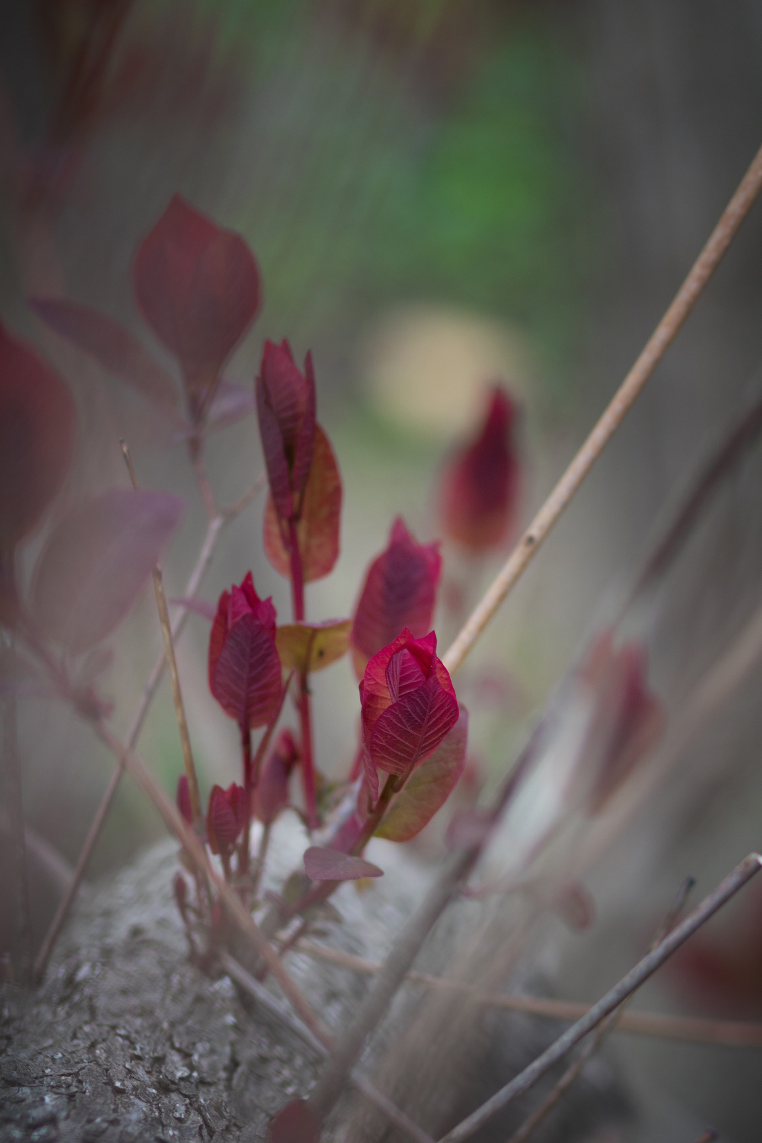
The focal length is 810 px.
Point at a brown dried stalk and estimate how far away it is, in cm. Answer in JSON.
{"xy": [141, 720], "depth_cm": 21.3}
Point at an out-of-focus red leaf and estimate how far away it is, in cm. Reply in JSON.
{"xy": [197, 293], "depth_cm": 20.1}
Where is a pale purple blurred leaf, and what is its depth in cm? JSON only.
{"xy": [99, 563], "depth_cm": 18.1}
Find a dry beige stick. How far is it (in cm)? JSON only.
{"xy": [174, 670], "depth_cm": 19.1}
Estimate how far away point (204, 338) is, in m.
0.206
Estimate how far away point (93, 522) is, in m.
0.180
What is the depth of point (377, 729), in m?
0.169
